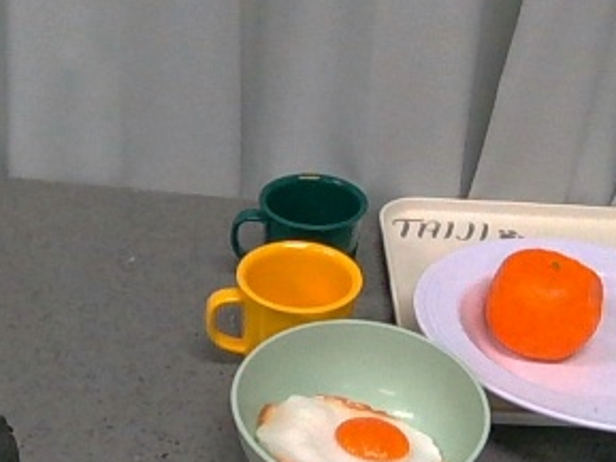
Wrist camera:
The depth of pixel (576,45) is 65.7 centimeters.
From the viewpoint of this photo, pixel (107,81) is 70.1 centimeters away.
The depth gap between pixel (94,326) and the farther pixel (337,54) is 10.8 centimeters.
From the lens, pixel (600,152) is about 71.7 centimeters away.
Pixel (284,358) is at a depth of 48.0 centimeters.
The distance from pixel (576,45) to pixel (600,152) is 10.3 centimeters.
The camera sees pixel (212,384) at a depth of 52.6 centimeters.
